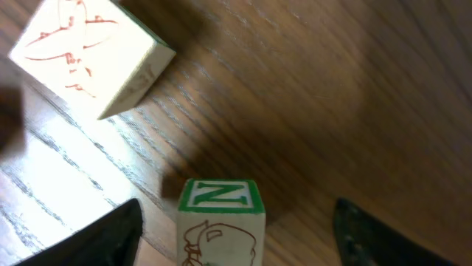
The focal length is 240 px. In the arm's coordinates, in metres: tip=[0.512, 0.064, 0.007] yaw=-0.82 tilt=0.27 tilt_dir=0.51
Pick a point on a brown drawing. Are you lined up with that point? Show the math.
Brown drawing: pixel (203, 233)
Where the gripper would land: (233, 220)
Gap right in the picture ≈ -0.010 m
Gap up in the picture ≈ 0.005 m, ignoring height (the point only appears below the landing spot because of the viewpoint)
Picture right, in the arm's axes = (cos(yaw), sin(yaw)) = (cos(-0.82), sin(-0.82)) = (0.682, -0.731)
Picture up, in the arm's axes = (-sin(yaw), cos(yaw)) = (0.731, 0.682)
Move = gap right · picture right + gap up · picture up = -0.010 · (0.682, -0.731) + 0.005 · (0.731, 0.682) = (-0.003, 0.011) m
Goal = tip + move = (0.512, 0.064) + (-0.003, 0.011) = (0.509, 0.075) m
Length of the move = √((-0.003)² + 0.011²) = 0.011 m
Lined up (within 0.02 m)? 0.011 < 0.02, so yes
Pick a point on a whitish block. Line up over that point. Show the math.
Whitish block: pixel (222, 213)
Where the gripper would land: (233, 220)
Gap right in the picture ≈ -0.004 m
Gap up in the picture ≈ 0.013 m
Picture right, in the arm's axes = (cos(yaw), sin(yaw)) = (cos(-0.82), sin(-0.82)) = (0.682, -0.731)
Picture up, in the arm's axes = (-sin(yaw), cos(yaw)) = (0.731, 0.682)
Move = gap right · picture right + gap up · picture up = -0.004 · (0.682, -0.731) + 0.013 · (0.731, 0.682) = (0.007, 0.012) m
Goal = tip + move = (0.512, 0.064) + (0.007, 0.012) = (0.519, 0.076) m
Length of the move = √(0.007² + 0.012²) = 0.014 m
Lined up to begin with (within 0.02 m)? 0.014 < 0.02, so yes
